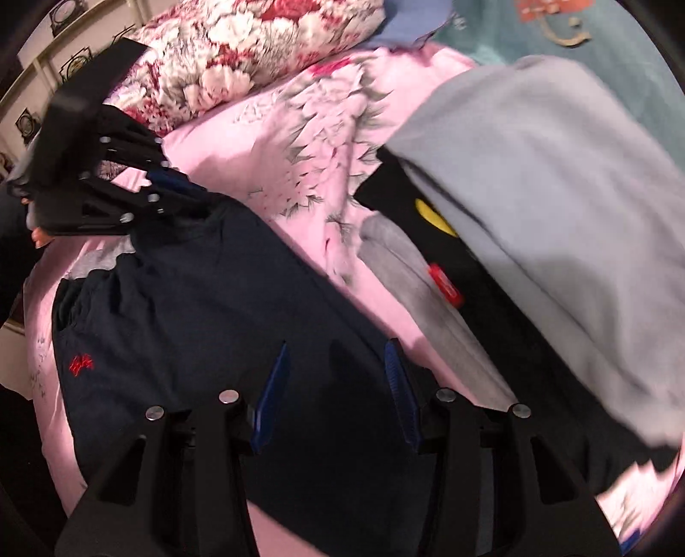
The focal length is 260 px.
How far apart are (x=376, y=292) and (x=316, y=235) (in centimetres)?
6.0

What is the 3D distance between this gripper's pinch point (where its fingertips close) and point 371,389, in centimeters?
4.0

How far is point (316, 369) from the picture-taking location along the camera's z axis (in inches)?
6.07

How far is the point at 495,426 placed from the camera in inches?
2.34

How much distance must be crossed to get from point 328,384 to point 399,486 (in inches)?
3.17

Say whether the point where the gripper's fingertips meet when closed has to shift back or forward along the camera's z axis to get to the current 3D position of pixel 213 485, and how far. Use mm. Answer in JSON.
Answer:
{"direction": "back", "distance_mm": 90}

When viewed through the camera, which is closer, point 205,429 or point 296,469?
point 205,429

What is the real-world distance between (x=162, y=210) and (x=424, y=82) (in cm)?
29.9

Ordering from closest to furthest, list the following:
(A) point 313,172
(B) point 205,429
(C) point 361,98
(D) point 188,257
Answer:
(B) point 205,429, (D) point 188,257, (A) point 313,172, (C) point 361,98

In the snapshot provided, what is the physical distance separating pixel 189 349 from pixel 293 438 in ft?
0.284

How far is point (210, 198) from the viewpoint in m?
0.188

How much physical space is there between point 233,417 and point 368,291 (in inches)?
4.77

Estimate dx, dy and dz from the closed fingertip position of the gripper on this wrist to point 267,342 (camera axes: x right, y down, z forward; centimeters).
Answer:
(-4.5, 0.2, 2.6)

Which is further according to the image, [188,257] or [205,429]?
[188,257]

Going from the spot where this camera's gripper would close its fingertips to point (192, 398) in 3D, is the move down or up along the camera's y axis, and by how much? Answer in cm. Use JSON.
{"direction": "down", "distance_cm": 3.9}

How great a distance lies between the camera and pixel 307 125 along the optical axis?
23.0 cm

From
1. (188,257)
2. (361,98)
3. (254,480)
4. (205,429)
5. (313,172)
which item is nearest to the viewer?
(205,429)

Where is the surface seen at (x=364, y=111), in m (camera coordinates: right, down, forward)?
(0.026, -0.172, 0.229)

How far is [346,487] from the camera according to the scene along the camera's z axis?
121mm

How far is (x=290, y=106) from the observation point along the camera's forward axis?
0.806 ft

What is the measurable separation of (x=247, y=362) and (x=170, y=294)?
83 millimetres

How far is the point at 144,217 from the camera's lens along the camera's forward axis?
0.161m

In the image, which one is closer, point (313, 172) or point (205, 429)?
point (205, 429)

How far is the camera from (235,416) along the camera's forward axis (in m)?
0.066

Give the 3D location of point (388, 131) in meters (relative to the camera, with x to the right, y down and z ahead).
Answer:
(0.046, -0.138, 0.215)

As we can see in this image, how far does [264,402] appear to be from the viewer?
0.242 feet

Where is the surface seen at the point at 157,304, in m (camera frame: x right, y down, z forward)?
(-0.137, 0.019, 0.164)
